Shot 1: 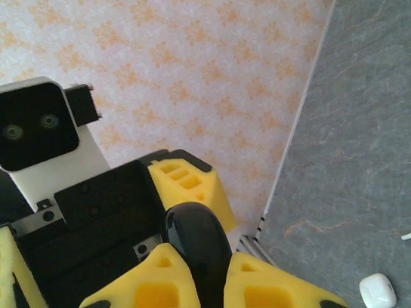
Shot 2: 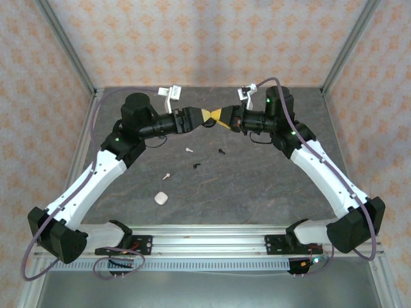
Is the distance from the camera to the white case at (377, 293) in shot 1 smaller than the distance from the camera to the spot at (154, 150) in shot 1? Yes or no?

yes

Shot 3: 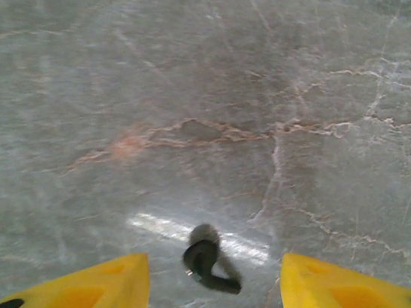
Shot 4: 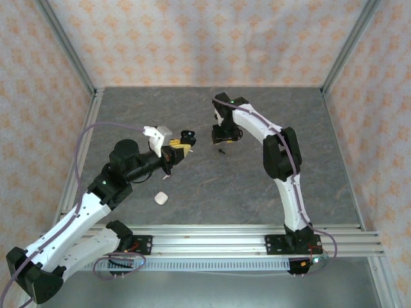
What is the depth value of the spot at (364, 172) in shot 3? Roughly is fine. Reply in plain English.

The z-distance from the camera to the spot at (364, 172) in shot 3 is 111 mm.

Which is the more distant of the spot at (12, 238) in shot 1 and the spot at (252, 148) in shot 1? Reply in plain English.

Looking at the spot at (12, 238) in shot 1 and the spot at (252, 148) in shot 1, the one further back is the spot at (252, 148) in shot 1.

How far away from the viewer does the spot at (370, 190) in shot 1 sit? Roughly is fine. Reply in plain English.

Looking through the camera, the spot at (370, 190) in shot 1 is about 463 mm away.

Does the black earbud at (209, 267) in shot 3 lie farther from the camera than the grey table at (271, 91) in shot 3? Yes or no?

yes

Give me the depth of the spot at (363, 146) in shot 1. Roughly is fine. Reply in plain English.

Measured from the camera, the spot at (363, 146) in shot 1 is 498 mm away.

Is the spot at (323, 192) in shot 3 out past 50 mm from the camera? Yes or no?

yes

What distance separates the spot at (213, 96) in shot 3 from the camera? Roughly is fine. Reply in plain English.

The z-distance from the camera to the spot at (213, 96) in shot 3 is 112 mm.

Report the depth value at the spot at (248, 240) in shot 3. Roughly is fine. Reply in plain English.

The distance from the camera to the spot at (248, 240) in shot 3 is 129 mm.

